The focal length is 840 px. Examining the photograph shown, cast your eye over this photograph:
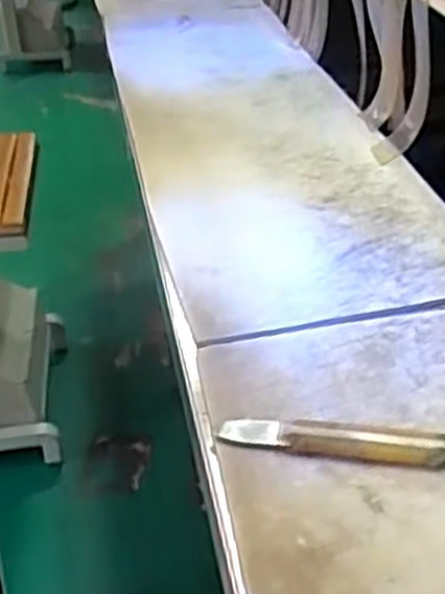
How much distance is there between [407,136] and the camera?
1.00 meters

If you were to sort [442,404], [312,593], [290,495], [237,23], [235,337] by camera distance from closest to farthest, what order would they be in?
[312,593]
[290,495]
[442,404]
[235,337]
[237,23]

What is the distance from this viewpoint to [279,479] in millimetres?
571

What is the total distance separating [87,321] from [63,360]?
223mm

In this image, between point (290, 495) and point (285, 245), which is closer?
point (290, 495)

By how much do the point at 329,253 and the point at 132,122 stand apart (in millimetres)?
396

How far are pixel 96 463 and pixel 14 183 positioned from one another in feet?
1.84

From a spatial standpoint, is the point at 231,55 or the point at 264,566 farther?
the point at 231,55

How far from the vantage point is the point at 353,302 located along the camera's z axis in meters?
0.74

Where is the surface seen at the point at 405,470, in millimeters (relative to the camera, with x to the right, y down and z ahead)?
(125, 117, 567)

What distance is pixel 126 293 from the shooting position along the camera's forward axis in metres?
2.15

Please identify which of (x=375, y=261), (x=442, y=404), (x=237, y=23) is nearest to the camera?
(x=442, y=404)

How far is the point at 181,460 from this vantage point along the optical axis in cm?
164.0

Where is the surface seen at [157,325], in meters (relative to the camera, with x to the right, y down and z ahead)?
(-0.159, 0.070, 2.124)

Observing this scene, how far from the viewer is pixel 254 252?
824 mm

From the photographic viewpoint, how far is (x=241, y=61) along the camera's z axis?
52.37 inches

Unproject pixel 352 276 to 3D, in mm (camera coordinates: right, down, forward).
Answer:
(122, -19, 777)

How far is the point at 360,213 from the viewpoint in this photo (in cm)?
88.1

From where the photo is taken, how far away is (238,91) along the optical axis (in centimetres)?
121.0

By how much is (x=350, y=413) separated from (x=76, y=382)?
1.30m

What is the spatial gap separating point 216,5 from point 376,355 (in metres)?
1.11

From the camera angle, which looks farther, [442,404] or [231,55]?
[231,55]

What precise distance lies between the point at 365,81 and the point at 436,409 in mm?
620
